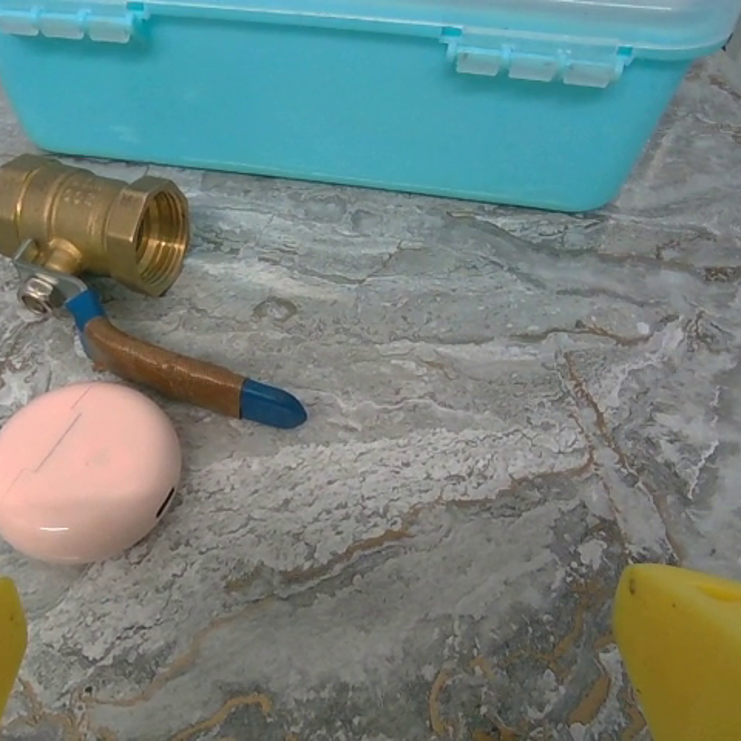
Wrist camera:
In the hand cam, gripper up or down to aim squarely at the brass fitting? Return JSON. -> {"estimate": "up"}
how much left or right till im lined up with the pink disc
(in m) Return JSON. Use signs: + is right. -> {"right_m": -0.057}
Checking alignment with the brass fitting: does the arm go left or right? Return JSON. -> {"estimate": "left"}
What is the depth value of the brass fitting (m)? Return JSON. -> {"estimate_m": 0.186}
